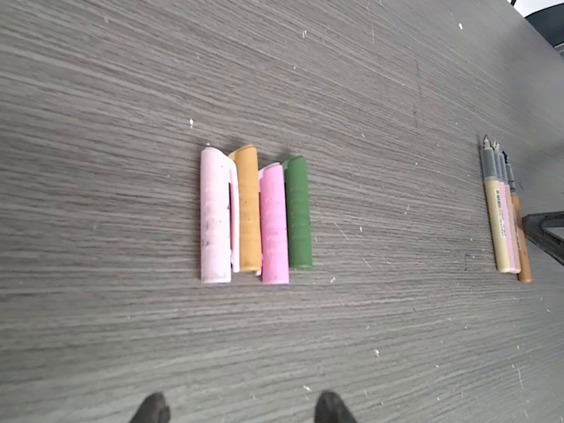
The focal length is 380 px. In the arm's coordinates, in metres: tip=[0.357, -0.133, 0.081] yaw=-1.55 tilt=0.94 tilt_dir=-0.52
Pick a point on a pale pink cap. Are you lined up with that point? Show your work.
Pale pink cap: at (216, 218)
Spot straight below the gripper: (130, 384)
Offset right in the picture: about 0.029 m
Offset up in the picture: about 0.064 m
Picture right, in the arm's axes = (cos(yaw), sin(yaw)) = (cos(-1.55), sin(-1.55)) = (0.021, -1.000)
Picture up, in the arm's axes = (-sin(yaw), cos(yaw)) = (1.000, 0.021)
Move = offset right * picture right + offset up * picture up = 0.029 * (0.021, -1.000) + 0.064 * (1.000, 0.021) = (0.065, -0.028) m
New position = tip + move = (0.357, -0.133) + (0.065, -0.028) = (0.422, -0.161) m
Distance to move = sqrt(0.065^2 + (-0.028)^2) = 0.071 m
Lined up (within 0.02 m)? 0.071 >= 0.02, so no
